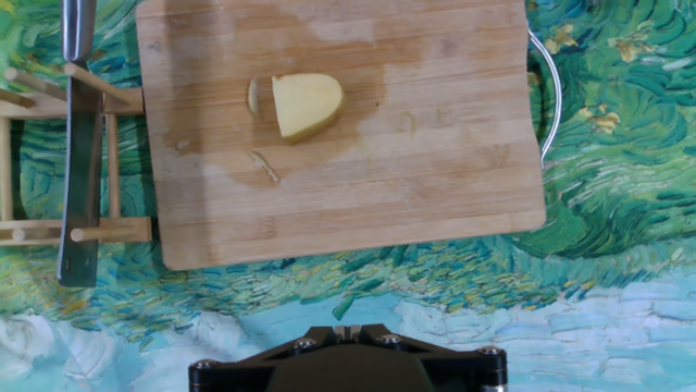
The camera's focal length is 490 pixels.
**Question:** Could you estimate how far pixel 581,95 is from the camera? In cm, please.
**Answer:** approx. 44 cm

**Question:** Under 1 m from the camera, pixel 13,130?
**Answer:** yes

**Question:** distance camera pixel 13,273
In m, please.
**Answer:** approx. 0.44 m

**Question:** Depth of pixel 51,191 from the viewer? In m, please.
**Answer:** approx. 0.44 m

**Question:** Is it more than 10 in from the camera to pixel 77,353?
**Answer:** yes

